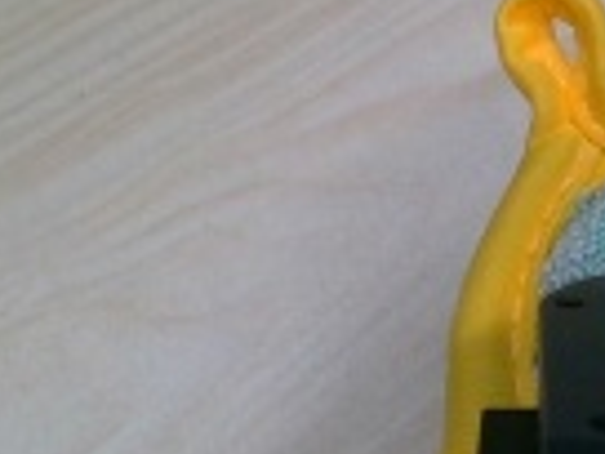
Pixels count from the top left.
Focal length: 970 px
Estimate the extra distance from the camera to the surface at column 358, row 229 compared with the surface at column 567, row 451. (Unit: inches) Answer in JSON.
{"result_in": 4.6}
Compute the norm of the vector from the surface at column 211, row 175 to the surface at column 358, row 229. (Unit: inches) Answer in JSON.
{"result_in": 1.3}
Please estimate how far the surface at column 86, row 349 lies from the surface at column 362, row 171. (Unit: inches) Answer in JSON.
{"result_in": 2.4}
Find the depth of the surface at column 415, row 37. (Unit: inches) Answer in JSON.
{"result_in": 8.1}
What distance is the surface at column 211, row 175 from the camera at in inches? Answer in JSON.
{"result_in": 8.0}
I need to know if the surface at column 362, row 171 is closer than 5 in to the camera. Answer in JSON.
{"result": false}
